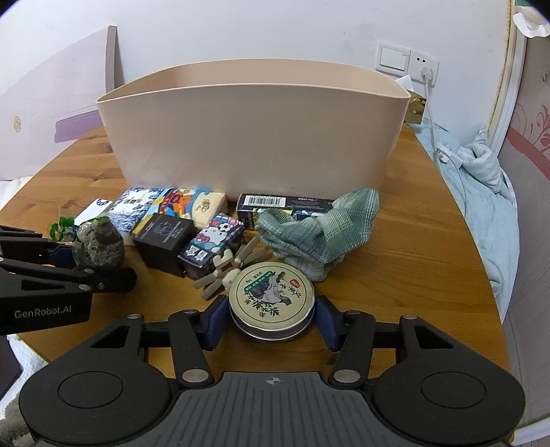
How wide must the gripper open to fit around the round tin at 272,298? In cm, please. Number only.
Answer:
4.5
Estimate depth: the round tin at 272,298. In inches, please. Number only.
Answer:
5.3
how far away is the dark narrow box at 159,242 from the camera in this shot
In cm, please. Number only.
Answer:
17.0
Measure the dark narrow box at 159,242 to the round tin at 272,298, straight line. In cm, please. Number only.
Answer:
9.3
